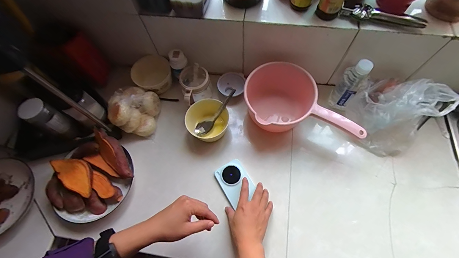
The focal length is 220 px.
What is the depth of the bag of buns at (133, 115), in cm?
55.8
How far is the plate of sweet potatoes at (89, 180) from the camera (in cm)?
50.0
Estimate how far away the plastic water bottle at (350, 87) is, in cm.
52.8
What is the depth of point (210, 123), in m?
0.540
